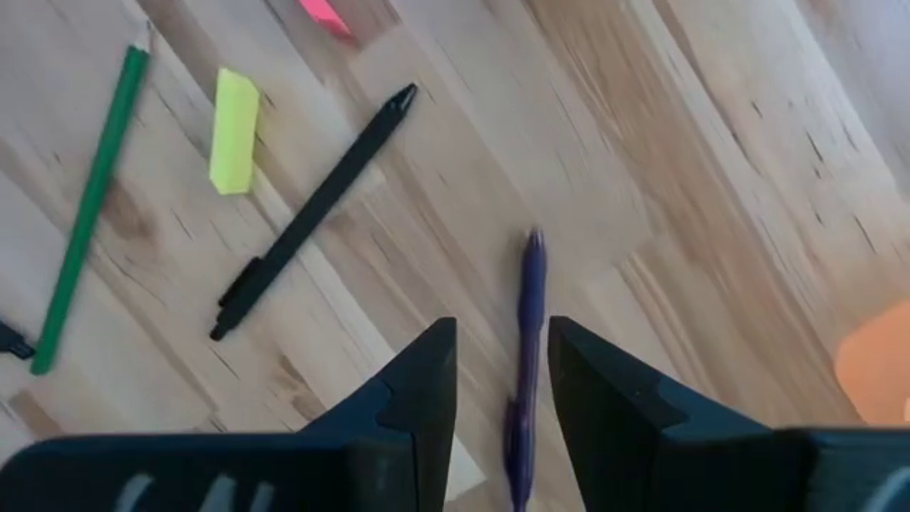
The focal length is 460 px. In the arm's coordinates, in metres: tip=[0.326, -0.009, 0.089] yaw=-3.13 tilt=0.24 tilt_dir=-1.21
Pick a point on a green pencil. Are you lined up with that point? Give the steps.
Green pencil: at (87, 202)
Spot straight below the gripper: (506, 269)
Error right in the image ≈ -0.188 m
Error up in the image ≈ 0.030 m
Image right, in the arm's axes = (cos(yaw), sin(yaw)) = (cos(-3.13), sin(-3.13)) = (-1.000, -0.012)
Image up, in the arm's axes = (-sin(yaw), cos(yaw)) = (0.012, -1.000)
Move = error right × image right + error up × image up = -0.188 × (-1.000, -0.012) + 0.030 × (0.012, -1.000) = (0.188, -0.028) m
New position = tip + move = (0.326, -0.009) + (0.188, -0.028) = (0.514, -0.037) m
Distance to move = √(0.188² + (-0.028)²) = 0.190 m
Lined up (within 0.02 m)? 0.190 ≥ 0.02, so no
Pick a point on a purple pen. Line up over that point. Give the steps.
Purple pen: at (525, 354)
Spot straight below the gripper: (506, 269)
Error right in the image ≈ 0.009 m
Error up in the image ≈ -0.038 m
Image right, in the arm's axes = (cos(yaw), sin(yaw)) = (cos(-3.13), sin(-3.13)) = (-1.000, -0.012)
Image up, in the arm's axes = (-sin(yaw), cos(yaw)) = (0.012, -1.000)
Move = error right × image right + error up × image up = 0.009 × (-1.000, -0.012) + (-0.038) × (0.012, -1.000) = (-0.009, 0.038) m
New position = tip + move = (0.326, -0.009) + (-0.009, 0.038) = (0.317, 0.029) m
Distance to move = √((-0.009)² + 0.038²) = 0.039 m
Lined up to begin with (within 0.02 m)? 0.039 ≥ 0.02, so no
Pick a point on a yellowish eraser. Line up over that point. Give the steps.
Yellowish eraser: at (233, 131)
Spot straight below the gripper: (506, 269)
Error right in the image ≈ -0.112 m
Error up in the image ≈ 0.059 m
Image right, in the arm's axes = (cos(yaw), sin(yaw)) = (cos(-3.13), sin(-3.13)) = (-1.000, -0.012)
Image up, in the arm's axes = (-sin(yaw), cos(yaw)) = (0.012, -1.000)
Move = error right × image right + error up × image up = -0.112 × (-1.000, -0.012) + 0.059 × (0.012, -1.000) = (0.113, -0.058) m
New position = tip + move = (0.326, -0.009) + (0.113, -0.058) = (0.439, -0.067) m
Distance to move = √(0.113² + (-0.058)²) = 0.127 m
Lined up to begin with (within 0.02 m)? 0.127 ≥ 0.02, so no
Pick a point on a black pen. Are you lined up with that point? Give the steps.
Black pen: at (316, 211)
Spot straight below the gripper: (506, 269)
Error right in the image ≈ -0.084 m
Error up in the image ≈ 0.026 m
Image right, in the arm's axes = (cos(yaw), sin(yaw)) = (cos(-3.13), sin(-3.13)) = (-1.000, -0.012)
Image up, in the arm's axes = (-sin(yaw), cos(yaw)) = (0.012, -1.000)
Move = error right × image right + error up × image up = -0.084 × (-1.000, -0.012) + 0.026 × (0.012, -1.000) = (0.084, -0.025) m
New position = tip + move = (0.326, -0.009) + (0.084, -0.025) = (0.410, -0.034) m
Distance to move = √(0.084² + (-0.025)²) = 0.088 m
Lined up (within 0.02 m)? 0.088 ≥ 0.02, so no
